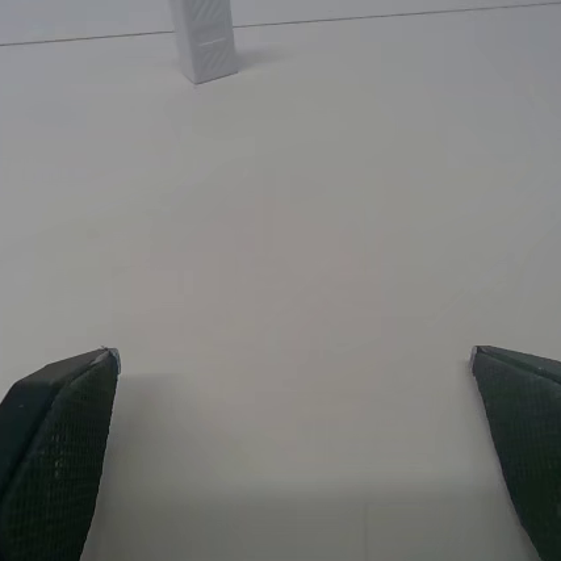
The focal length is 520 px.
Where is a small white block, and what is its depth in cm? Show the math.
Location: (200, 20)
Edge pixels: (178, 43), (233, 33)
Size in the image = sqrt((233 - 178)^2 + (43 - 33)^2) = 56 px
Physical size ≈ 2.1 cm
Distance from the camera = focal length * physical size / size in the image = 520 * 2.1 / 56 = 19.5 cm
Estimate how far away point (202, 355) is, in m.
0.11
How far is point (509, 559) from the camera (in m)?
0.08
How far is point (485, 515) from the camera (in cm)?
8.8
